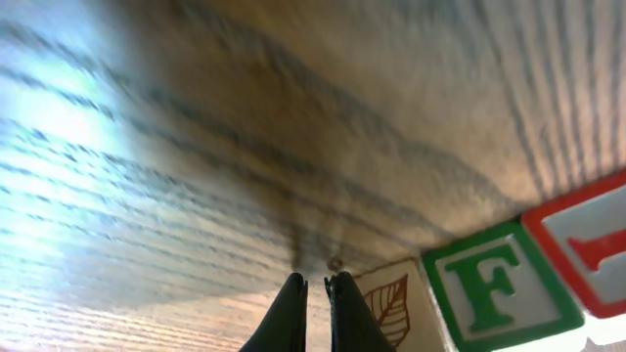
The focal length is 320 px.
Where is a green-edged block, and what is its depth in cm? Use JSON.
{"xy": [507, 306], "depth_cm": 7.8}
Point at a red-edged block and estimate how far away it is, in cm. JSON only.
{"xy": [577, 225], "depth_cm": 7.9}
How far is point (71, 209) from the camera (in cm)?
6.4
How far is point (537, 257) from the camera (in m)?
0.081
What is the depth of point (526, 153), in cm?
7.0
